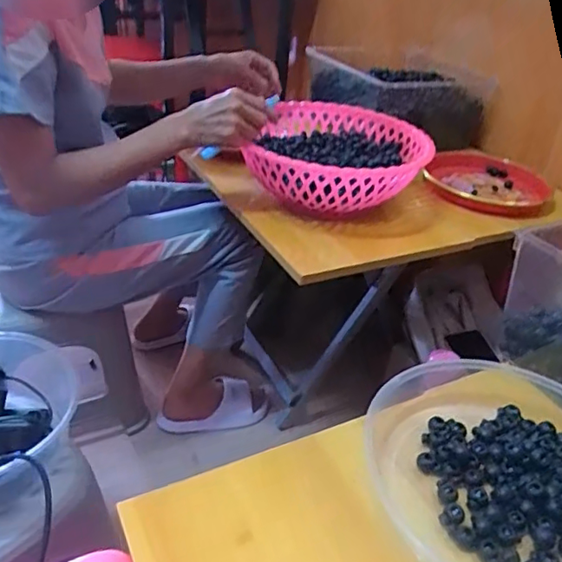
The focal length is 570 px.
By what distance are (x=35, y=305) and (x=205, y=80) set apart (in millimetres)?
490

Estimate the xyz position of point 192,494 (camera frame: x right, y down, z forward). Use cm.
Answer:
(-6.7, 16.1, 42.7)

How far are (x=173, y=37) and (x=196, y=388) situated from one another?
137.6cm

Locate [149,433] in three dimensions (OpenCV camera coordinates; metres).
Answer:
(-0.259, 0.300, 1.118)

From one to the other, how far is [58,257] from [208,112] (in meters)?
0.311

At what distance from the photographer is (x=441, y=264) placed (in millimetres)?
1148

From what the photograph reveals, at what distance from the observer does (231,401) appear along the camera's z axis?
1154mm

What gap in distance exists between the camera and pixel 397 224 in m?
0.881

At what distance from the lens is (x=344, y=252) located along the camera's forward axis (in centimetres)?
85.0

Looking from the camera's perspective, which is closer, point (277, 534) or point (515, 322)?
point (277, 534)

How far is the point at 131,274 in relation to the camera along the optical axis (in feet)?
3.035

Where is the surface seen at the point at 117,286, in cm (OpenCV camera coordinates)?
(-26.8, 0.9, 93.1)

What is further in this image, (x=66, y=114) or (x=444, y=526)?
(x=66, y=114)

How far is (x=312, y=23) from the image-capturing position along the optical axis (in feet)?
6.094

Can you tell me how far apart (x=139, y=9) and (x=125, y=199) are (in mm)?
1974

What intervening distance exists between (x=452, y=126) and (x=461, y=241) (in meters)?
0.412

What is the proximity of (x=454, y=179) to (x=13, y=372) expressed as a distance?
79.6cm

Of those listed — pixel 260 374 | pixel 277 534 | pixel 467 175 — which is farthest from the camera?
pixel 260 374

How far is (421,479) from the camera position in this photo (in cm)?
46.1

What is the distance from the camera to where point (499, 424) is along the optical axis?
50.9cm

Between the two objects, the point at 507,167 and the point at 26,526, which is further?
the point at 507,167

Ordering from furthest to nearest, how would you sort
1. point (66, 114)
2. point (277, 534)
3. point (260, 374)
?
point (260, 374) > point (66, 114) > point (277, 534)

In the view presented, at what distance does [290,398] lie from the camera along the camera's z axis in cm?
114.1
